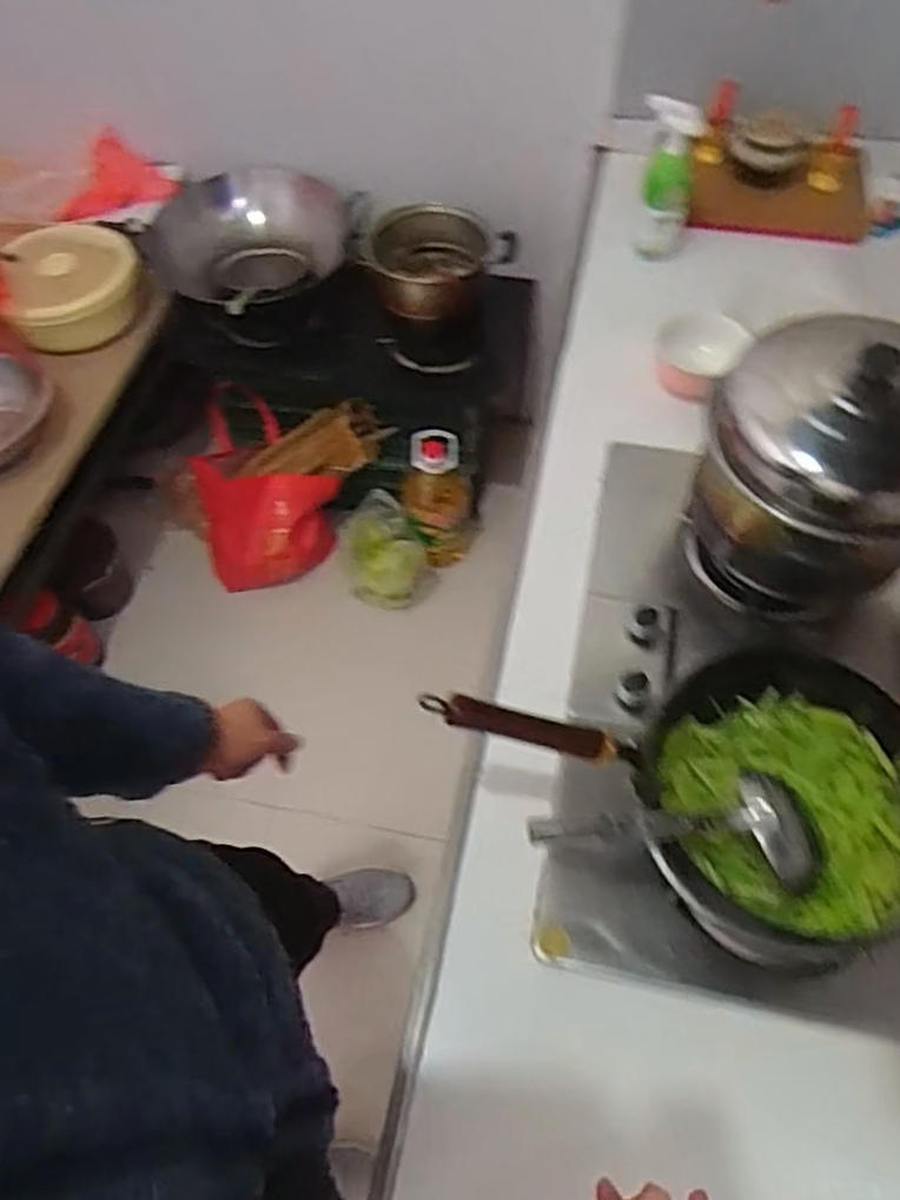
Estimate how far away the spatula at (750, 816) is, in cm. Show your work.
Edge pixels: (529, 821), (818, 878)
Real size ≈ 25.8 cm
Size in pixels = sqrt((818 - 529)^2 + (878 - 821)^2) = 295 px
Focal length ≈ 790 px
Depth = focal length * real size / size in pixels = 790 * 25.8 / 295 = 69.1 cm
